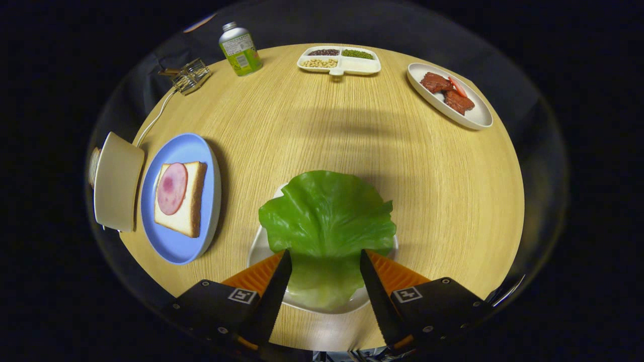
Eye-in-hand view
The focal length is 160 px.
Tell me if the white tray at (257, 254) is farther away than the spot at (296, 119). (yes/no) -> No.
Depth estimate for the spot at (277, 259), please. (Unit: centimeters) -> About 12.3 centimeters.
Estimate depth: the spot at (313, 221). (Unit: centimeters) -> About 14.2 centimeters.
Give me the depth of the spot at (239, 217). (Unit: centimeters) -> About 17.2 centimeters.
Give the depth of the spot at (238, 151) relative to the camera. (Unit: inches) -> About 7.6 inches.
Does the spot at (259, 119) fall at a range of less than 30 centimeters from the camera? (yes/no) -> Yes.
